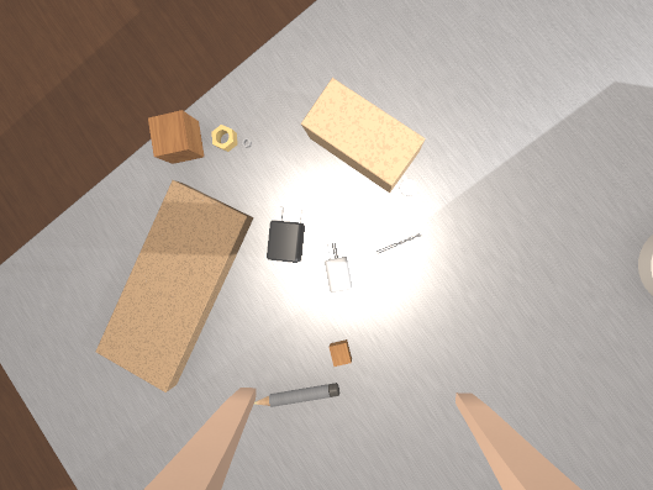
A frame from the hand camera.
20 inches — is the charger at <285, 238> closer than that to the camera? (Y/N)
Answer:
Y.
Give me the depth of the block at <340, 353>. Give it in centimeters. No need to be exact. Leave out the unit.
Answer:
38
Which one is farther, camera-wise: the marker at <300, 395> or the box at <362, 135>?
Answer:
marker
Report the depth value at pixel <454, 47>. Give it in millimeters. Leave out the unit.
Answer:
378
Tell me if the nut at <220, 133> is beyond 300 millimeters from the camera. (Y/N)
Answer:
Y.
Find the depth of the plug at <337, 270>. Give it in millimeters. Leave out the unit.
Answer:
370
